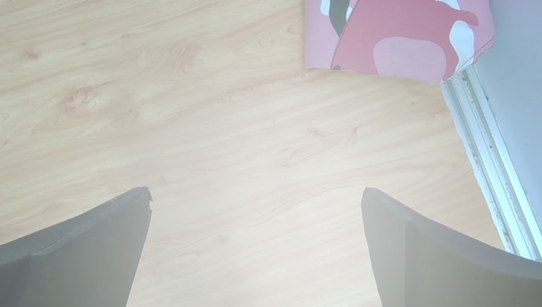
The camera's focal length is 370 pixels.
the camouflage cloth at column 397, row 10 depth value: 33 centimeters
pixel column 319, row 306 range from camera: 36 centimeters
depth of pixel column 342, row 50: 35 centimeters
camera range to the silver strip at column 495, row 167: 38 centimeters
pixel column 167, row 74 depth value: 38 centimeters
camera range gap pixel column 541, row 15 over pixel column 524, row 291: 26 centimeters
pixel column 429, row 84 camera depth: 38 centimeters
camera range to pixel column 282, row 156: 37 centimeters
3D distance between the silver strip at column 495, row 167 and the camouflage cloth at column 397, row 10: 19 centimeters
